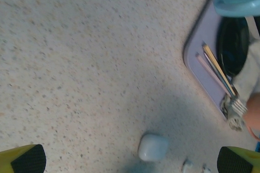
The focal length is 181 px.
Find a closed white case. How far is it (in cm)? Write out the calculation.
Pixel: (153, 147)
Edge pixels: (150, 161), (156, 134)
Apparent size = √((156 − 150)² + (161 − 134)²) = 28 px
Real size ≈ 4.6 cm
Distance from the camera = focal length × real size / apparent size = 181 × 4.6 / 28 = 29.7 cm
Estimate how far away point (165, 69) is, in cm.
31.5
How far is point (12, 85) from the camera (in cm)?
17.9
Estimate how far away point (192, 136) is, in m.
0.40
